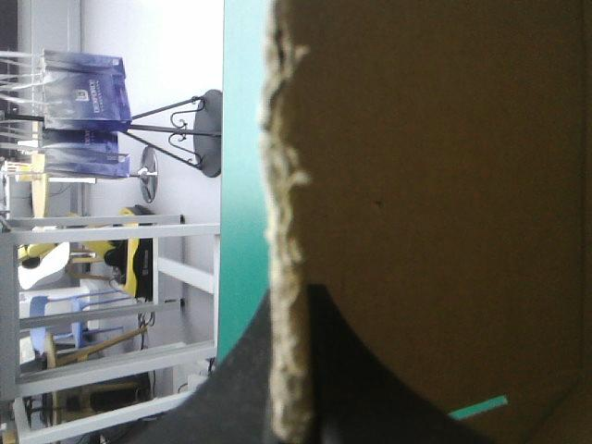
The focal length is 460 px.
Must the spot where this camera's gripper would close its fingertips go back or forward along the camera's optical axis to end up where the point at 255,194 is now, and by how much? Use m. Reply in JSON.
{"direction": "forward", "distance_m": 0.407}

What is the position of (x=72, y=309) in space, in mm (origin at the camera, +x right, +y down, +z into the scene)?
(-1548, 778, 3254)

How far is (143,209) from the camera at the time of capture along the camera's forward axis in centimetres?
309.9

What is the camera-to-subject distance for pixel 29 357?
2.785m

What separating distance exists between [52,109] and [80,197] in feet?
7.414

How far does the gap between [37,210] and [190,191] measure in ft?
2.978

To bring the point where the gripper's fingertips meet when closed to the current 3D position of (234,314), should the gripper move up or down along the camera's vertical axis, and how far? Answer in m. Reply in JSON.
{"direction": "down", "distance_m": 0.117}

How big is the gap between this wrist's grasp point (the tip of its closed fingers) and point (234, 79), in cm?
48.0

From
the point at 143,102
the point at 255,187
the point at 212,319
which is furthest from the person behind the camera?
the point at 143,102

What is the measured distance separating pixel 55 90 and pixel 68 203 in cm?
218.4

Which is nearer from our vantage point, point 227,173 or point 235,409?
point 235,409

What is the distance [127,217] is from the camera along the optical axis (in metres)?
2.616

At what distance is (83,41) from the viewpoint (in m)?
4.482

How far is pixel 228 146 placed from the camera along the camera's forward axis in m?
0.581

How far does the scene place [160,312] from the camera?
2.720 meters

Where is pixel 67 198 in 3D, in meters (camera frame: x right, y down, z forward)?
(-1.876, -0.007, 3.858)

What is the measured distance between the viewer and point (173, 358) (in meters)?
1.848

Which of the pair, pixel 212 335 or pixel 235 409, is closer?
pixel 235 409

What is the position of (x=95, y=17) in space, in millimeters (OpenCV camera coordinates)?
(-1745, -1620, 4104)

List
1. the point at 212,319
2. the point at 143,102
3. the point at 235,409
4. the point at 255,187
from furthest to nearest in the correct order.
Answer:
the point at 143,102
the point at 212,319
the point at 255,187
the point at 235,409

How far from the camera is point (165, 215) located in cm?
265.1

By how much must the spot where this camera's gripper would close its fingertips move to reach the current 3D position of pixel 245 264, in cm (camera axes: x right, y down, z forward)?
(-5.9, 4.8, 43.7)

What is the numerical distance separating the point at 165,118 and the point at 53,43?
2428mm

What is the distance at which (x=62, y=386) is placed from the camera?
5.328 feet

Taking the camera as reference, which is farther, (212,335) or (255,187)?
(212,335)

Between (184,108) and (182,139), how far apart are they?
16.9 cm

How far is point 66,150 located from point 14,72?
0.388 m
